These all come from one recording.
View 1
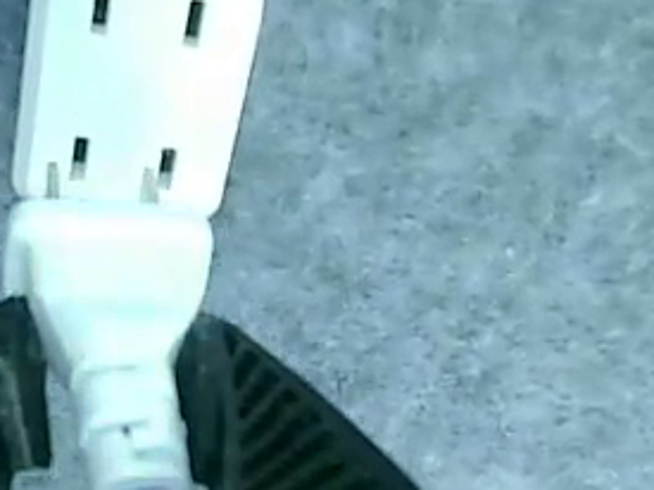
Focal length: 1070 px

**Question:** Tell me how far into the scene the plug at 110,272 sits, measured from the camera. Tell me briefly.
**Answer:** Around 13 cm.

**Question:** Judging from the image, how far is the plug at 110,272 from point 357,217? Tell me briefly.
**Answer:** Around 6 cm, point to point.

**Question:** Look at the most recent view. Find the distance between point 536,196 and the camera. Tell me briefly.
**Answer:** Depth: 18 cm.

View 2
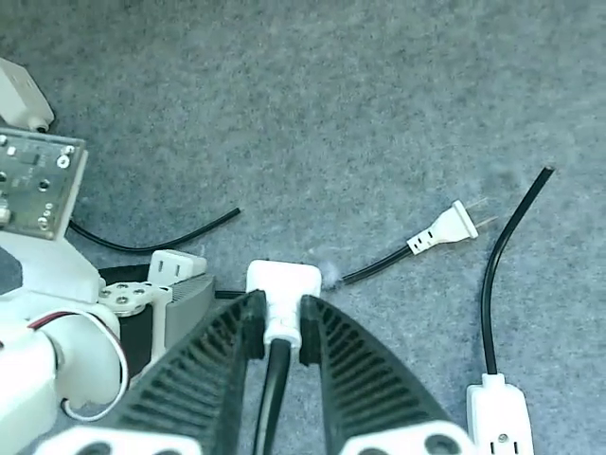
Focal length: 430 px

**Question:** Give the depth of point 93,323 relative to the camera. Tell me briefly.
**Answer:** Approximately 17 cm.

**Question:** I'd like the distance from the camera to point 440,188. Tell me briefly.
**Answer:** Roughly 26 cm.

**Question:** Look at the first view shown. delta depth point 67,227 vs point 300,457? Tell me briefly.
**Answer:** Close to 2 cm.

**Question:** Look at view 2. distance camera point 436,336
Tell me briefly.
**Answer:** Maybe 25 cm.

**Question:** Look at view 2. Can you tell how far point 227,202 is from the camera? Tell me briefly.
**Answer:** That's 28 cm.

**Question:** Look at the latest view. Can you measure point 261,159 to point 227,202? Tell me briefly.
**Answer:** roughly 4 cm

